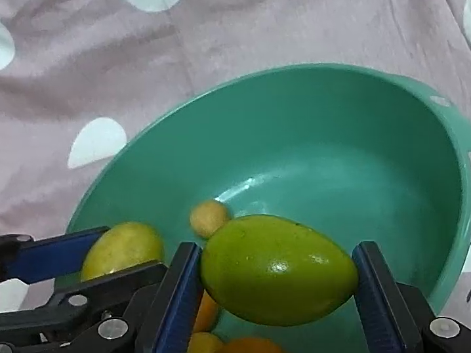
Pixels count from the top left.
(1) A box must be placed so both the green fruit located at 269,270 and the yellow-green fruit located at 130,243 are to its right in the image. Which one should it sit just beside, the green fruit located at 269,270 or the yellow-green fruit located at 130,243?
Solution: the yellow-green fruit
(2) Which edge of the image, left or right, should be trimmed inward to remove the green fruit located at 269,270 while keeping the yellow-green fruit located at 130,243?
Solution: right
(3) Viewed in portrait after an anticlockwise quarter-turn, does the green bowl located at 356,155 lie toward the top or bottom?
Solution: top
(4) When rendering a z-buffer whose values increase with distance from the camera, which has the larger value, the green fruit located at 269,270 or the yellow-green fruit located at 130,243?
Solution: the yellow-green fruit
